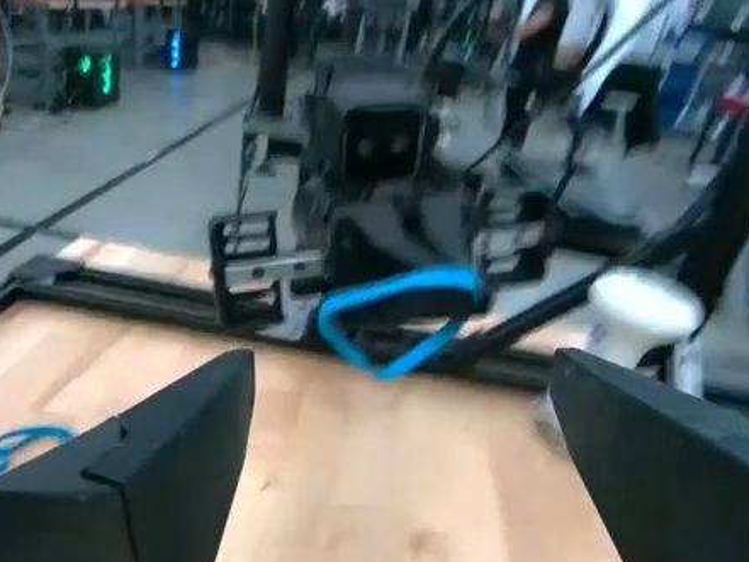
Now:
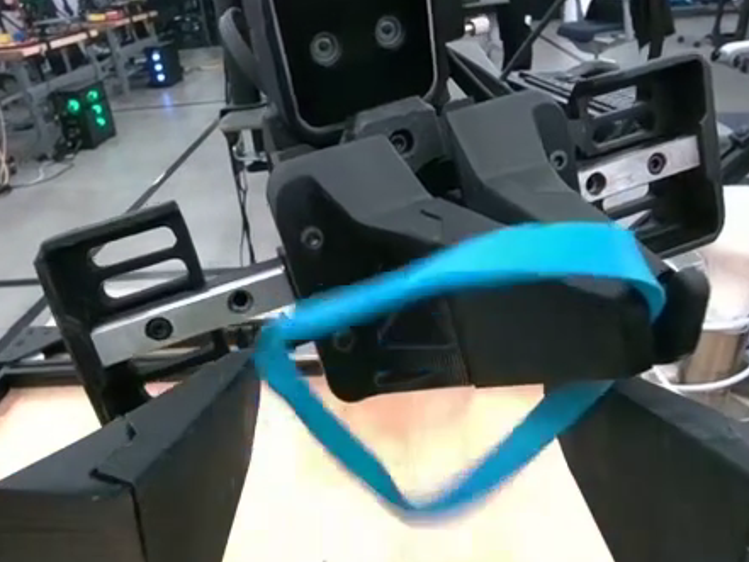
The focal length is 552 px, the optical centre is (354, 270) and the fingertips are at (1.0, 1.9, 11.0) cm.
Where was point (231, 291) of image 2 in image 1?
[297, 262]
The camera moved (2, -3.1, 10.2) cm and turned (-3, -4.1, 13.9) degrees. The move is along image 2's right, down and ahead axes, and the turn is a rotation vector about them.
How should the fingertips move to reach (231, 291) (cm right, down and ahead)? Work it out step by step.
Match in image 1: (297, 262)
Lens distortion: small
Without the rotation = (297, 262) rotated by (3, 4.1, -13.9) degrees = (333, 243)
Shift in x = 333 - 231 = 102 px
Pixels from centre = 333 - 354 = -21 px
Depth = (focal length * move right - pixels from centre * move ahead) / shift = (552 * 2 - (-21) * 10.2) / 102 = (1104 - (-214.2)) / 102 = 1318.2 / 102 = 12.9 cm
Right of the camera = (x - centre x) * depth / focal length = (231 - 354) * 12.9 / 552 = -2.9 cm
Down from the camera = (y - centre y) * depth / focal length = (291 - 270) * 12.9 / 552 = 0.5 cm
Offset = (right, down, depth) - fingertips = (-2.9, 0.5, 12.9) - (1.0, 1.9, 11.0) = (-3.9, -1.4, 1.9) cm
Would the fingertips close on that exact spot? no
